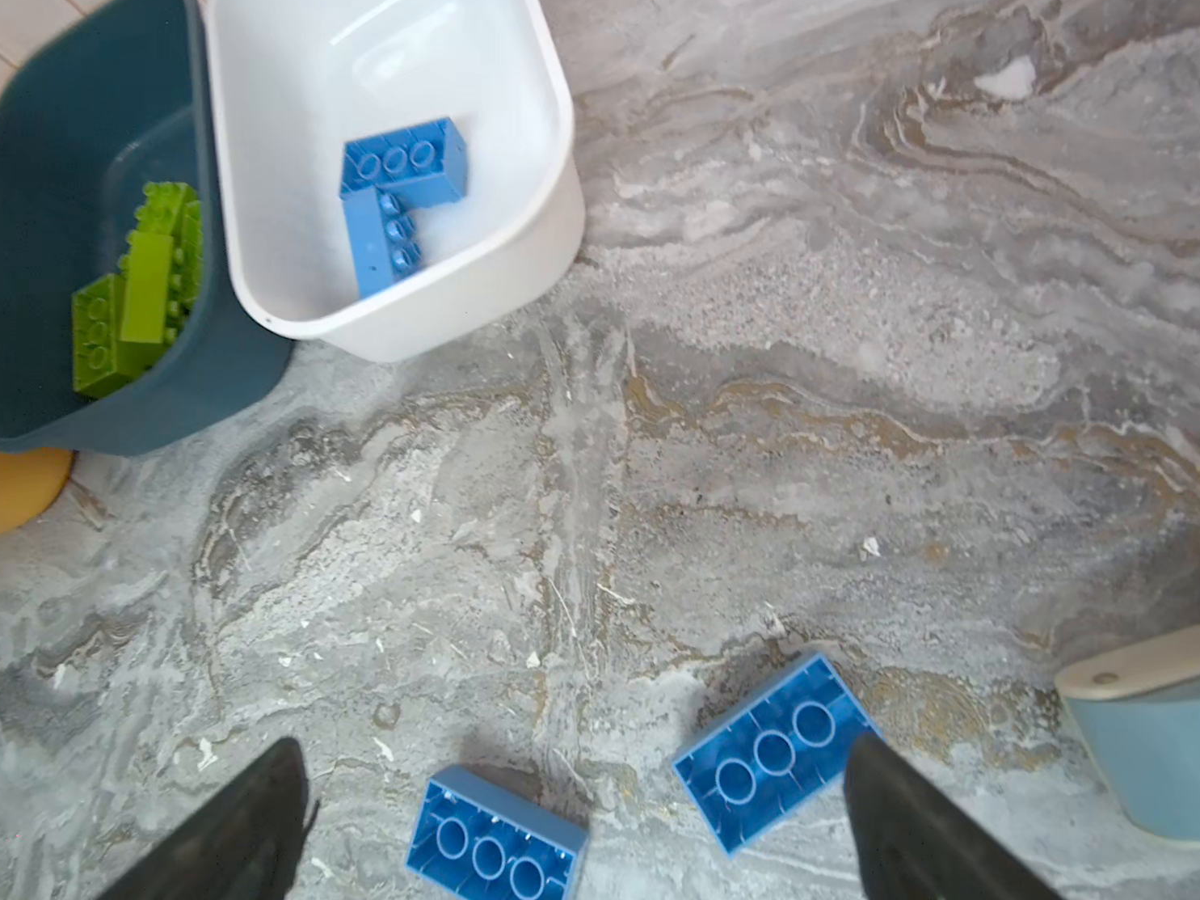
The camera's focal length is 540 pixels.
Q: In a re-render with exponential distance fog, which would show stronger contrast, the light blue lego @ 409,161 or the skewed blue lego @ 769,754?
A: the skewed blue lego
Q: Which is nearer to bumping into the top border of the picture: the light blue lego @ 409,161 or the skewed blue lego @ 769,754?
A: the light blue lego
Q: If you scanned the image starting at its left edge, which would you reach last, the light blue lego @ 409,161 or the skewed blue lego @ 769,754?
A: the skewed blue lego
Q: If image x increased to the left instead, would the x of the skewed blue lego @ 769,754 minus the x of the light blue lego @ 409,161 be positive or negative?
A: negative
